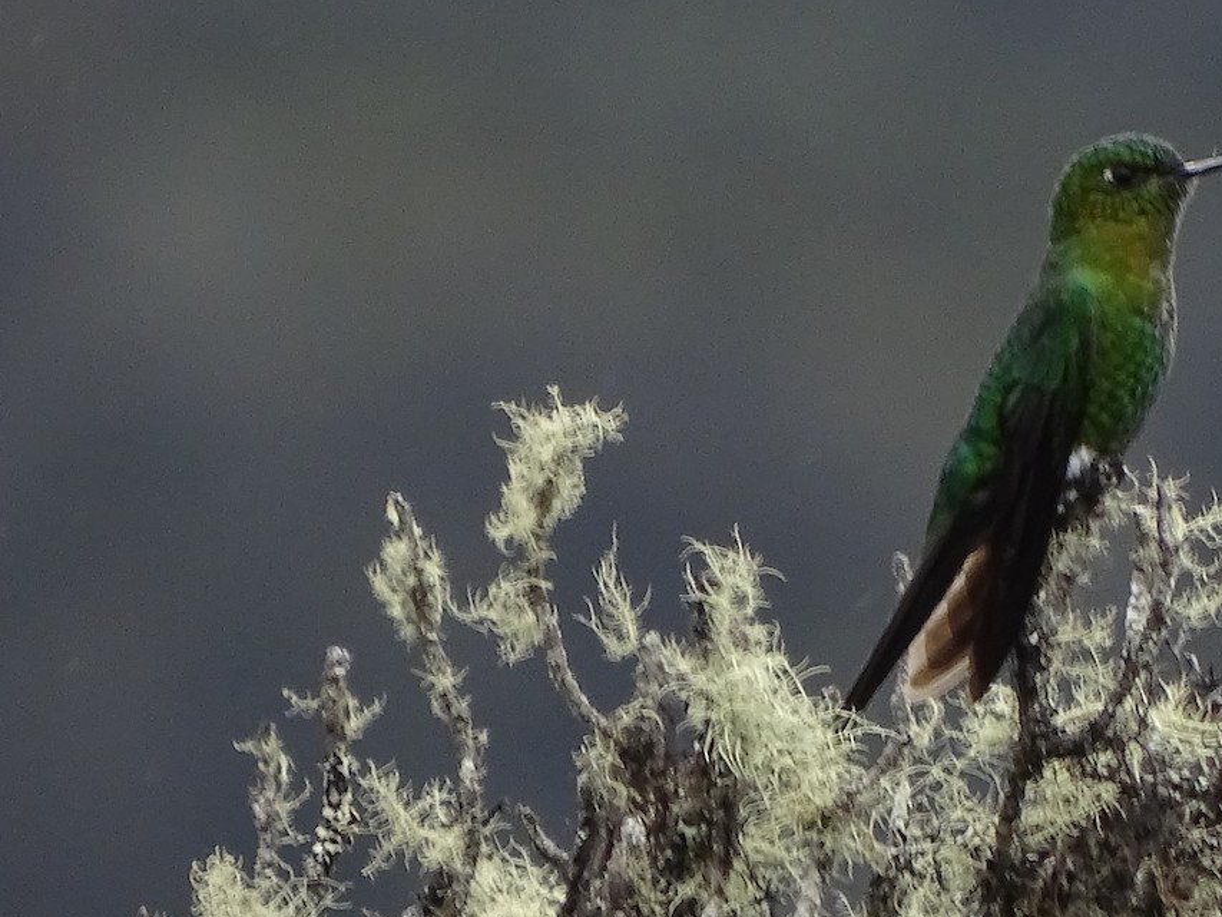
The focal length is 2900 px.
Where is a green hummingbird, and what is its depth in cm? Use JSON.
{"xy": [1047, 411], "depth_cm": 44.9}
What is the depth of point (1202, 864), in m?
0.34
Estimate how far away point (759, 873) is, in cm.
34.9
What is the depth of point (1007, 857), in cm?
33.7
